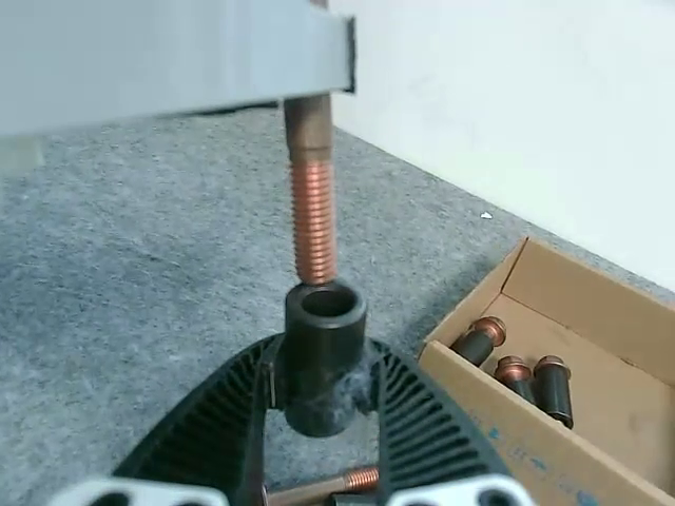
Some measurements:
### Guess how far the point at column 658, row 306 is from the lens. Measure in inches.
12 inches

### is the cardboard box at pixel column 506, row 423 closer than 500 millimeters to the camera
Yes

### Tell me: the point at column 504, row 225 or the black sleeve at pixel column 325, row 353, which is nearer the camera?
The black sleeve at pixel column 325, row 353

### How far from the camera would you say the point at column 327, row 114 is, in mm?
103 millimeters

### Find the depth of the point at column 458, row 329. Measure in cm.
28 centimeters

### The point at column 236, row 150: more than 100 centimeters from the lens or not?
No

